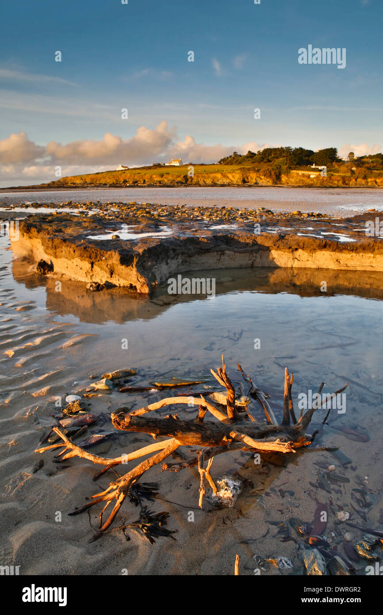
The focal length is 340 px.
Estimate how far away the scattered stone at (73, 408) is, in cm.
411.7
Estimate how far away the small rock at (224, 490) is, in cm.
295.1
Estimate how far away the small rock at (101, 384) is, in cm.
463.7
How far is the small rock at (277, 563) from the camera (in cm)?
243.6
